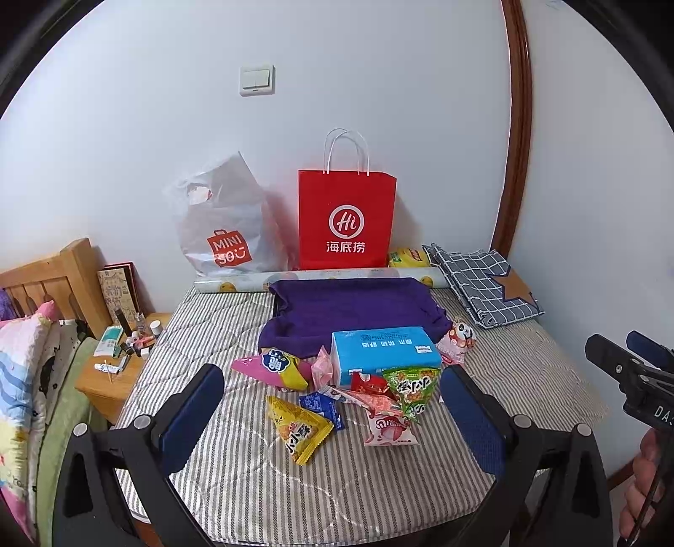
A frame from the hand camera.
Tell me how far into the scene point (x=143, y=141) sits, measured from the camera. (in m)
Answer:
0.488
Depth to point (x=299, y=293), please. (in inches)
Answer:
22.9
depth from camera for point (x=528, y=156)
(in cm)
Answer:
56.9
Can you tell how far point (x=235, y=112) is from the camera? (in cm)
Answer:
50.7
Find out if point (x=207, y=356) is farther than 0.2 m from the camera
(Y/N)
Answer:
Y
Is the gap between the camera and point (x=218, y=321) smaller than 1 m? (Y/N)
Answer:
Y
